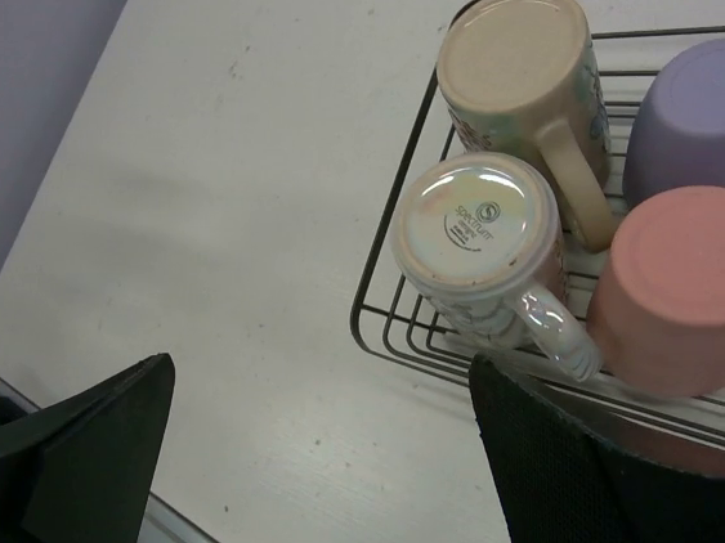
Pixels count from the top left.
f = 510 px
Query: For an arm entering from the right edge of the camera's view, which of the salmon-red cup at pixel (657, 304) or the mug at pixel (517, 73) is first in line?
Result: the salmon-red cup
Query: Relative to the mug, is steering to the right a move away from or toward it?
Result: toward
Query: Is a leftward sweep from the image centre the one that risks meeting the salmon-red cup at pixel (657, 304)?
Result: no
